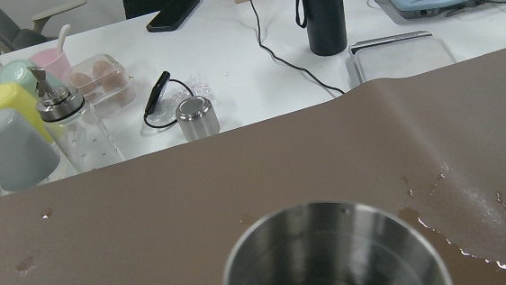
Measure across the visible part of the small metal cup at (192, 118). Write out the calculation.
Real size ≈ 5.3 cm
Endpoints: (179, 124), (213, 111)
Size in the image = √((213 − 179)² + (124 − 111)²) = 36 px
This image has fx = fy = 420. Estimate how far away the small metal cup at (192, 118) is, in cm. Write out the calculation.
Depth = focal length × real size / size in the image = 420 × 5.3 / 36 = 61.8 cm
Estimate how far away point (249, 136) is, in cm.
47.4
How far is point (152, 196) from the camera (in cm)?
43.1
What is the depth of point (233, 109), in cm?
69.3
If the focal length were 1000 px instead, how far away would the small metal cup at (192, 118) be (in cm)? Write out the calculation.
Depth = focal length × real size / size in the image = 1000 × 5.3 / 36 = 147.2 cm
